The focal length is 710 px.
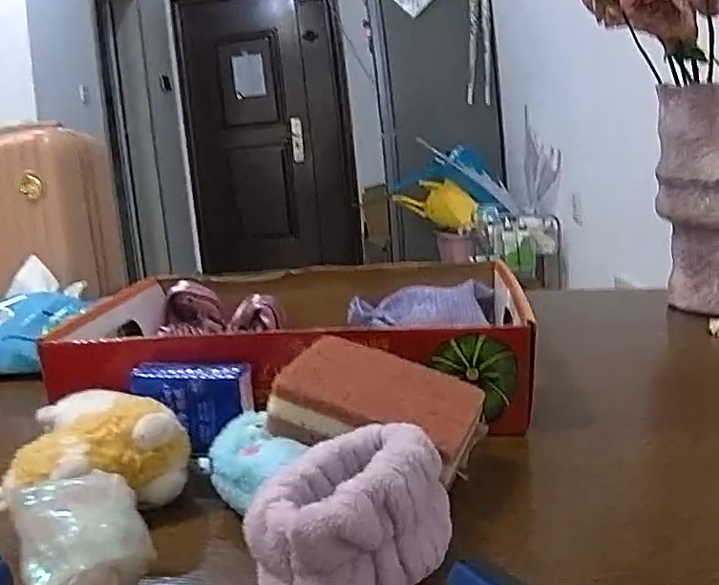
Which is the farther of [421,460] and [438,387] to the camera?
[438,387]

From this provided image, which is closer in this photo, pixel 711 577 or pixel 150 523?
pixel 711 577

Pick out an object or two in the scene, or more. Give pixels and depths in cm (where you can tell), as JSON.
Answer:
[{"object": "box", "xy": [425, 356], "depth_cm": 42.2}, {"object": "band", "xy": [348, 529]}]

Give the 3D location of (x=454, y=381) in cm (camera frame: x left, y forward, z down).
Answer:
(-5.2, 37.9, 4.7)

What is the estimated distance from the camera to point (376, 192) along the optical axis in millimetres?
4603

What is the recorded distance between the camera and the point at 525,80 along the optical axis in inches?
101.01

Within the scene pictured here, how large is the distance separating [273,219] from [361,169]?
714 millimetres

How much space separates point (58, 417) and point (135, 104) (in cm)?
412.8

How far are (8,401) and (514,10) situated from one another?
2507mm

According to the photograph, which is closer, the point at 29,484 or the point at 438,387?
the point at 29,484

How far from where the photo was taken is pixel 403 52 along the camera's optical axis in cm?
311.5

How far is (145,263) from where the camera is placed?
4.160 metres

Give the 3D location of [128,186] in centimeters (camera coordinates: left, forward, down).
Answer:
(132.8, 399.8, -64.2)

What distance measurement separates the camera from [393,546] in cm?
26.8

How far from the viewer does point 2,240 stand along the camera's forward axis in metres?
0.703

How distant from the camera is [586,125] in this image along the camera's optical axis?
6.175 ft

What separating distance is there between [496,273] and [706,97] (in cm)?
29.8

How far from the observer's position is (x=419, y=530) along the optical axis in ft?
0.915
